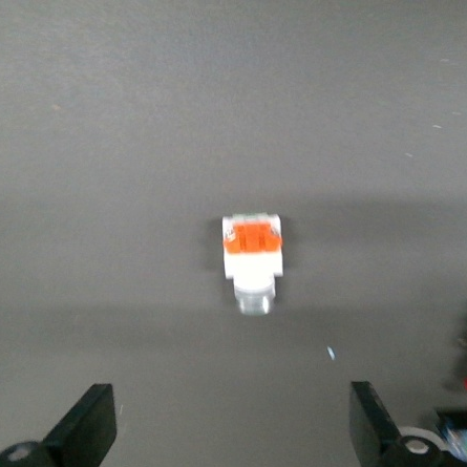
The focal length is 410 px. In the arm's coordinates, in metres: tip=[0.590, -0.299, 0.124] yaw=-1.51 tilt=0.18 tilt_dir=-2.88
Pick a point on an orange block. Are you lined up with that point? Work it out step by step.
Orange block: pixel (254, 238)
Where the gripper would land: (237, 305)
Error right in the image ≈ 0.012 m
Error up in the image ≈ 0.047 m
Image right, in the arm's axes = (cos(yaw), sin(yaw)) = (cos(-1.51), sin(-1.51)) = (0.061, -0.998)
Image up, in the arm's axes = (-sin(yaw), cos(yaw)) = (0.998, 0.061)
Move = error right × image right + error up × image up = 0.012 × (0.061, -0.998) + 0.047 × (0.998, 0.061) = (0.048, -0.009) m
New position = tip + move = (0.590, -0.299) + (0.048, -0.009) = (0.638, -0.308) m
Length of the move = √(0.048² + (-0.009)²) = 0.049 m
Lined up (within 0.02 m)? 0.049 ≥ 0.02, so no
